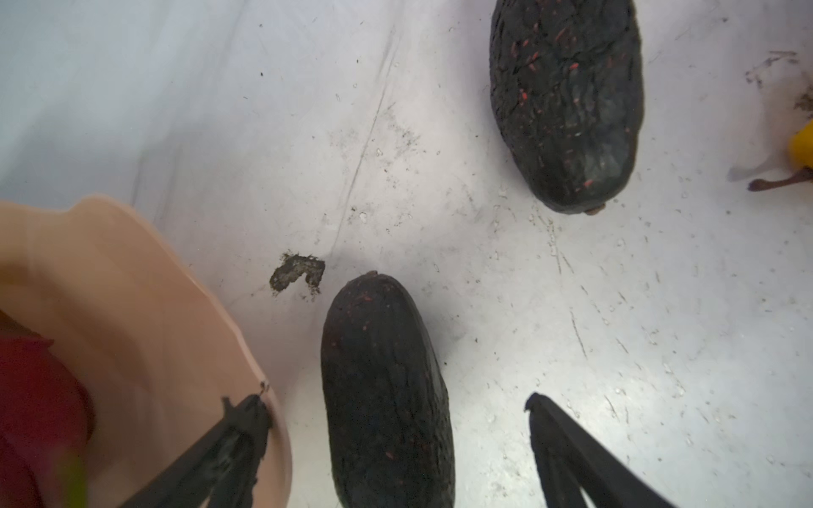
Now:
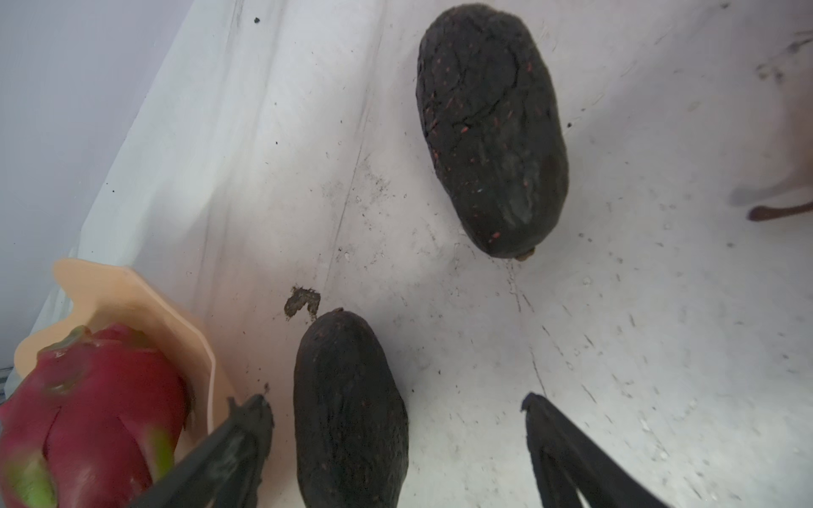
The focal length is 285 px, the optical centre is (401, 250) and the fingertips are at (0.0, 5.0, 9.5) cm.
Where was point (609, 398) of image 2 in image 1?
[639, 348]
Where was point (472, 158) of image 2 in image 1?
[576, 98]
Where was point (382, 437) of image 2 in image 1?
[444, 413]
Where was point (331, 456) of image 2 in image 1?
[399, 439]
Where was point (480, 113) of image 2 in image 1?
[595, 50]
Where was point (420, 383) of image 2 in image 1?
[454, 354]
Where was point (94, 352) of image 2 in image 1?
out of view
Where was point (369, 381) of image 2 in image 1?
[425, 351]
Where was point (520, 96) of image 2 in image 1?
[630, 42]
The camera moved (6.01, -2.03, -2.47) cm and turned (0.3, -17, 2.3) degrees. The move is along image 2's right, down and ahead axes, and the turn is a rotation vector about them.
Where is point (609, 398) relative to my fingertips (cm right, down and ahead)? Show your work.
In image 1: (639, 348)
Lens distortion: small
Without the rotation = (639, 348) rotated by (-0.3, 17, -2.3) degrees = (845, 374)
Shift in x = 845 - 609 = 236 px
Pixels from centre = 845 - 401 = 444 px
Depth = (focal length * move right - pixels from centre * move ahead) / shift = (285 * 6.01 - 444 * (-2.47)) / 236 = (1712.85 - (-1096.68)) / 236 = 2809.53 / 236 = 11.9 cm
Right of the camera ~ 8.7 cm
Down from the camera ~ 5.8 cm
Offset = (right, down, depth) - fingertips = (8.7, 5.8, 11.9) - (0.0, 5.0, 9.5) = (8.7, 0.8, 2.4) cm
Between the fingers? no
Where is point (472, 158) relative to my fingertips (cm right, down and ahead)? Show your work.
In image 1: (576, 98)
Lens distortion: small
Without the rotation = (576, 98) rotated by (-0.3, 17, -2.3) degrees = (714, 47)
Shift in x = 714 - 472 = 242 px
Pixels from centre = 714 - 401 = 313 px
Depth = (focal length * move right - pixels from centre * move ahead) / shift = (285 * 6.01 - 313 * (-2.47)) / 242 = (1712.85 - (-773.11)) / 242 = 2485.96 / 242 = 10.3 cm
Right of the camera ~ 2.5 cm
Down from the camera ~ -3.1 cm
Offset = (right, down, depth) - fingertips = (2.5, -3.1, 10.3) - (0.0, 5.0, 9.5) = (2.5, -8.1, 0.8) cm
Between the fingers? no
